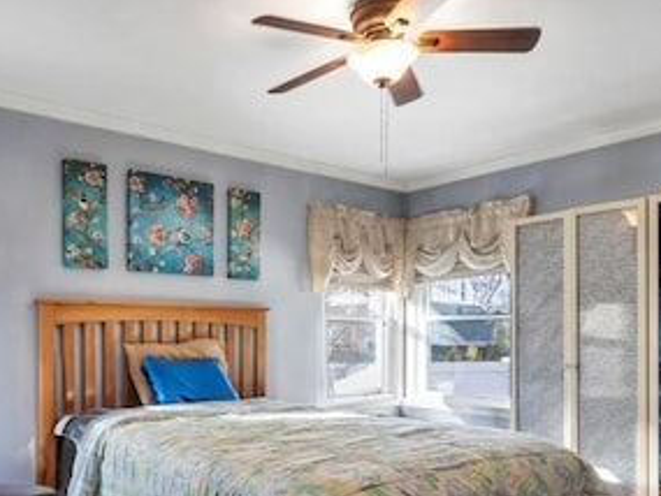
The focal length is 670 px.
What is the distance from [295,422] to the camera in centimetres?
309

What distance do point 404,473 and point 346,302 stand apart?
3.11 m

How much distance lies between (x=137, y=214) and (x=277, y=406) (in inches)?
55.8

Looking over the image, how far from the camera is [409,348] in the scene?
18.0 feet

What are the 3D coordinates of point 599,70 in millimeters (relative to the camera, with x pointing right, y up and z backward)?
(1224, 803, -3579)

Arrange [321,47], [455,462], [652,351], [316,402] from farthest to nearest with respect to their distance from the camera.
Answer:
1. [316,402]
2. [652,351]
3. [321,47]
4. [455,462]

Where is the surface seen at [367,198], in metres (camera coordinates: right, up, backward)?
(0.25, 0.36, -5.43)

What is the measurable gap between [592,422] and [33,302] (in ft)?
10.8

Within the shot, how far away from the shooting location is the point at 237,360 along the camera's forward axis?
14.1 ft

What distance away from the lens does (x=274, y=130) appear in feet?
13.9

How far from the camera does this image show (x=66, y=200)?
3.59 m

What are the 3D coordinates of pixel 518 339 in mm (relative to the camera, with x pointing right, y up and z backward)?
(1176, -621, -4549)

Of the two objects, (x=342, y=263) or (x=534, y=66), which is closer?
(x=534, y=66)

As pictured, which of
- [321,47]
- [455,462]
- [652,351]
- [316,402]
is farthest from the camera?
[316,402]

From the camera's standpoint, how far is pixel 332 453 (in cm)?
242

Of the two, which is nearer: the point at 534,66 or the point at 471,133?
the point at 534,66

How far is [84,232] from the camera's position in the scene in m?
3.64

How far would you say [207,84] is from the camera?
136 inches

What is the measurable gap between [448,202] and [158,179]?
2.36 meters

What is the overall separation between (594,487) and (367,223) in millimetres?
2897

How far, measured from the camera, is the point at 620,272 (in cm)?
414

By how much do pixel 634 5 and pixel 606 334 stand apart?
192 cm

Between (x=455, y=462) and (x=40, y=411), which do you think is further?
(x=40, y=411)
